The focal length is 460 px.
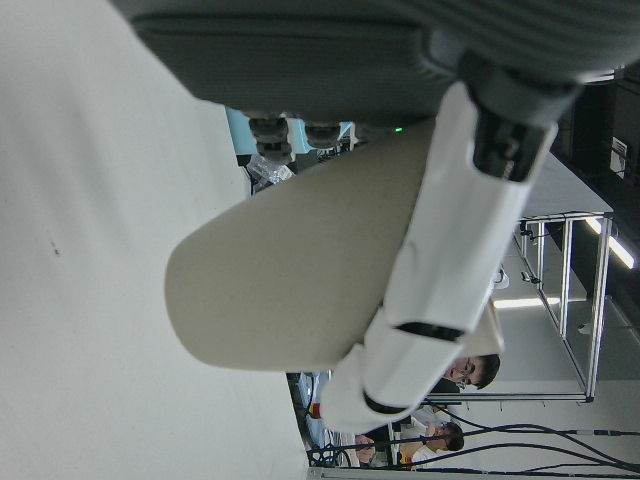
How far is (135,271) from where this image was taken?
1.202 feet

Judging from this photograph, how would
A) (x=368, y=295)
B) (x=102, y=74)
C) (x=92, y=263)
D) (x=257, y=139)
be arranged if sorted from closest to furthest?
(x=368, y=295) → (x=257, y=139) → (x=92, y=263) → (x=102, y=74)

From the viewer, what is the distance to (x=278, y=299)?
0.435ft

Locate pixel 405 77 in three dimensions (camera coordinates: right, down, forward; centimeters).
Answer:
(1.8, -3.5, 10.0)

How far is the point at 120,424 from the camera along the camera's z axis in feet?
1.102

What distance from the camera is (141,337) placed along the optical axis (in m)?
0.368

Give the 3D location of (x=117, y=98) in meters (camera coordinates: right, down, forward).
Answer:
(-0.159, -0.109, 0.359)

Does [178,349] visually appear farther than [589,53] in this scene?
Yes

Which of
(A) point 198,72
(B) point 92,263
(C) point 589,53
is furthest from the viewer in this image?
(B) point 92,263

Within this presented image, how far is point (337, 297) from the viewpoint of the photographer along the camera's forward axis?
12.8 cm

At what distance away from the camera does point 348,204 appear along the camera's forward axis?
13.0cm

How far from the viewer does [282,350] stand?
0.136 m

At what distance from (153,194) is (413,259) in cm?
33.5

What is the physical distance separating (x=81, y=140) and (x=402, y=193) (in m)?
0.276

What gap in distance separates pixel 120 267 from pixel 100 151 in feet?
0.284

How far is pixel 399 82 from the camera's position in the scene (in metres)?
0.102

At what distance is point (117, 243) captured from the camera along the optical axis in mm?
347

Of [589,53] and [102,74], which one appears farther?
[102,74]

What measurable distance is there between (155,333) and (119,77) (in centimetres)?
20.9

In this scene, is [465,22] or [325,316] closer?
[465,22]

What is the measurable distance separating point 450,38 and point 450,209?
34 millimetres

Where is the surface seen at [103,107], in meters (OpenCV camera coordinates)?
(-0.162, -0.097, 0.343)
